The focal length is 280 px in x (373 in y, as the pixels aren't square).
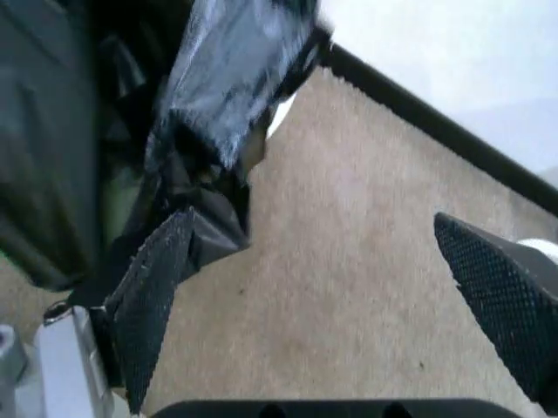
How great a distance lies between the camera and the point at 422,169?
0.62m

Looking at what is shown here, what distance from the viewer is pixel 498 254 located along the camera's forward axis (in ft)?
0.28

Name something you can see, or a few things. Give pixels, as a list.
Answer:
- garbage bag (209, 97)

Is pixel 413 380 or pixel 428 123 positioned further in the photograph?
pixel 428 123

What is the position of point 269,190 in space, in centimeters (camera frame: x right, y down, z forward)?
(-0.9, -2.9, 50.1)

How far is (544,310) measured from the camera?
0.232 feet

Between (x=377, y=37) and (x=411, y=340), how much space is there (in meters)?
0.44

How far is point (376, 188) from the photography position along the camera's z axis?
0.57 metres

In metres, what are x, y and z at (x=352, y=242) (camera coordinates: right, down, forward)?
(0.143, 0.042, 0.517)

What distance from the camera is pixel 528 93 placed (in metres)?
0.55

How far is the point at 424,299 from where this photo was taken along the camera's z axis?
0.52 metres

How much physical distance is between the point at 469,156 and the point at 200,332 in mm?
673

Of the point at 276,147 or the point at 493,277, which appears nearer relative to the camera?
the point at 493,277

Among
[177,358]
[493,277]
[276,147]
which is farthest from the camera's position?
[276,147]

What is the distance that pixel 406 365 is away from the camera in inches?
18.51

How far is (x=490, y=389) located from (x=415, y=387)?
0.16 meters

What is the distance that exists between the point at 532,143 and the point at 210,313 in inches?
28.62

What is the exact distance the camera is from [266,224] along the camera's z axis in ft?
1.57
